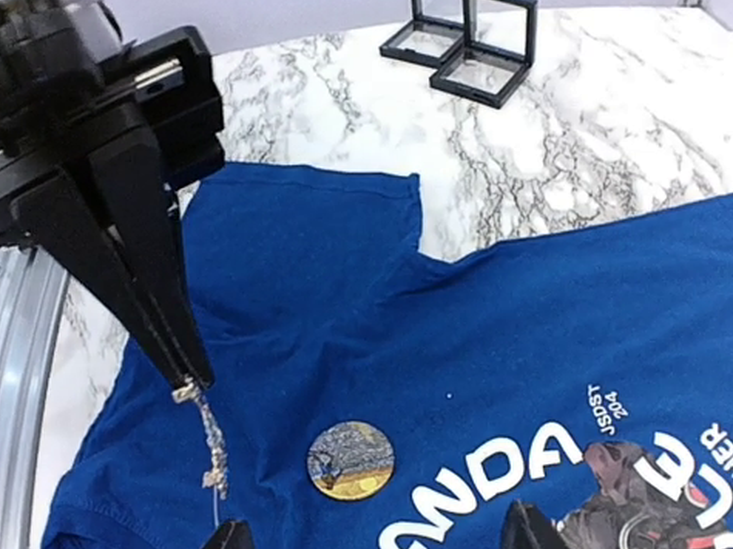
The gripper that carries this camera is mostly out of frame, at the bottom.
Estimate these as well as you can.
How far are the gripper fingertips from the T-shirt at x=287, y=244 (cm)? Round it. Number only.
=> 27
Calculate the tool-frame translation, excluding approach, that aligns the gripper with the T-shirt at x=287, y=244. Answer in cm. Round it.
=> left by 5, down by 5
